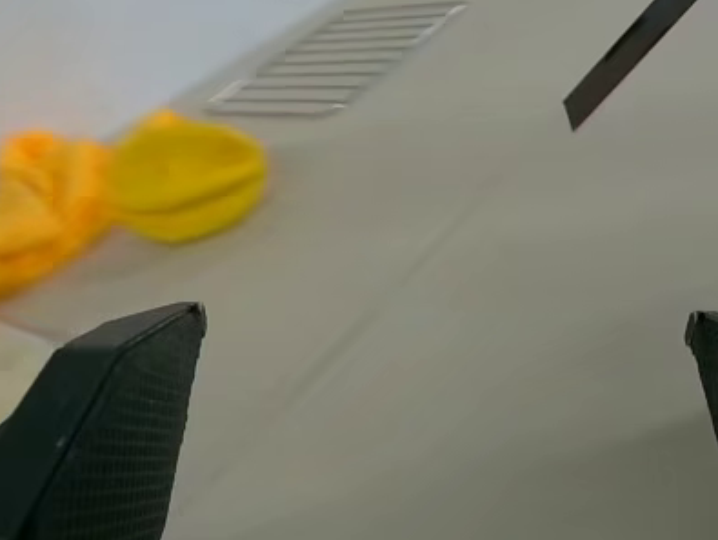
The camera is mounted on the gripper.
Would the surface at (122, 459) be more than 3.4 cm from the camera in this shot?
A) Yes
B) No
A) Yes

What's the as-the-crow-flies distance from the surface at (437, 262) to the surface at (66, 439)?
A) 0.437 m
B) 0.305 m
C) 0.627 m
B) 0.305 m

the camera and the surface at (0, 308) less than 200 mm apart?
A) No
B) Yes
A) No

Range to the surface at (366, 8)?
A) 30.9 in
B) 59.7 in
A) 30.9 in

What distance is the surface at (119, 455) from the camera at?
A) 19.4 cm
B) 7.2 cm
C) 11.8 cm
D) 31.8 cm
B) 7.2 cm

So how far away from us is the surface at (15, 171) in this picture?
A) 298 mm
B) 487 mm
B) 487 mm

